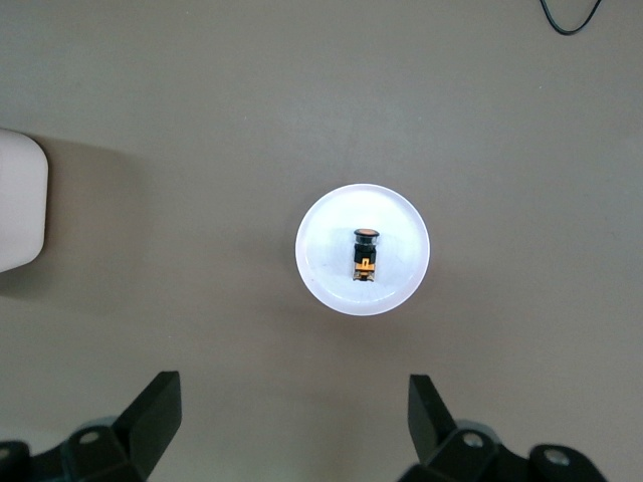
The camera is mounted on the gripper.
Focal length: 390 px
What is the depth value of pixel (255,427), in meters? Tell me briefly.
From where the picture was taken, pixel (255,427) is about 0.612 meters away.

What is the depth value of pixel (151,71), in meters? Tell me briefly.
The z-distance from the camera to pixel (151,71) is 0.555 meters.

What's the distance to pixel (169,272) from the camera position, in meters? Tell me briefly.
From the viewpoint of this photo, pixel (169,272) is 0.591 meters away.

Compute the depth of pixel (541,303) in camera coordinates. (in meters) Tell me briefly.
The estimated depth of pixel (541,303) from the camera is 0.552 meters.

